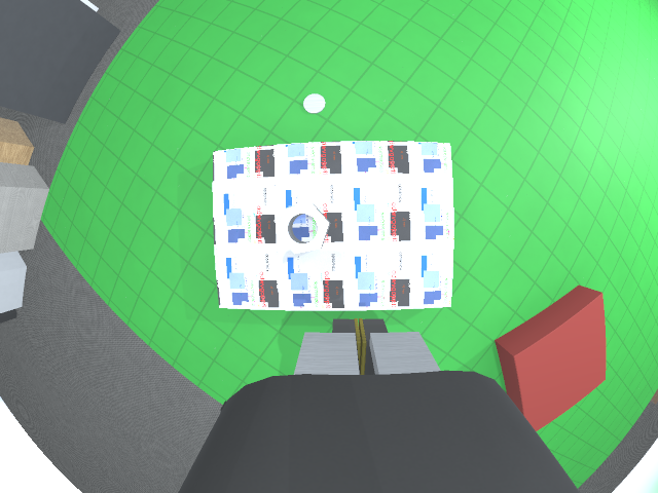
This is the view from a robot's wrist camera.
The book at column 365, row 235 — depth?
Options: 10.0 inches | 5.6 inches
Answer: 10.0 inches
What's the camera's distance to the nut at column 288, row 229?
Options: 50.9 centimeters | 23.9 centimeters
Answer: 23.9 centimeters
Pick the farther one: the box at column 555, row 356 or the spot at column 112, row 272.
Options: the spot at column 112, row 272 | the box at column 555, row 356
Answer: the spot at column 112, row 272
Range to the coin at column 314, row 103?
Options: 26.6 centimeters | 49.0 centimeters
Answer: 26.6 centimeters
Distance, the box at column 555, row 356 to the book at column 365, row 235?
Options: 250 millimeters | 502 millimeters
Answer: 250 millimeters
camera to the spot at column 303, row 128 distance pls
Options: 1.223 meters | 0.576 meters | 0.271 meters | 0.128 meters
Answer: 0.271 meters
